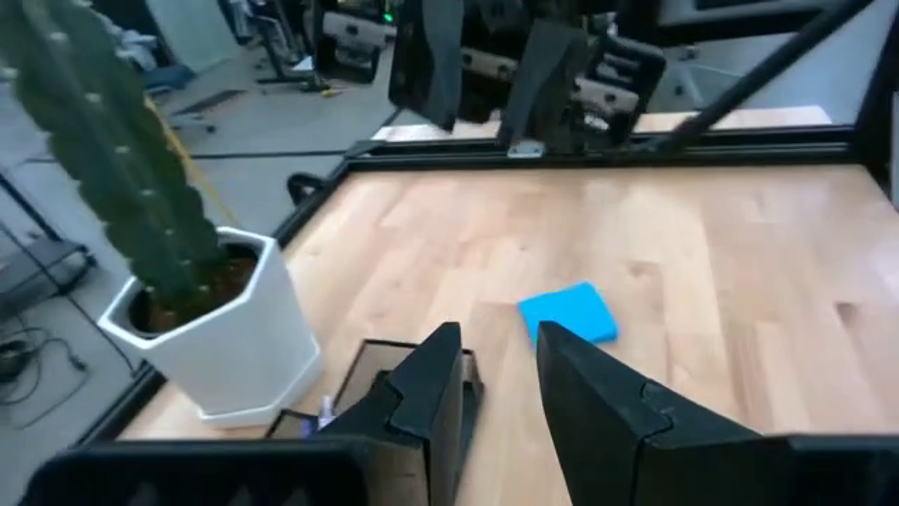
From the end effector fingertips to the cactus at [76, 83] it is 11.7 inches.
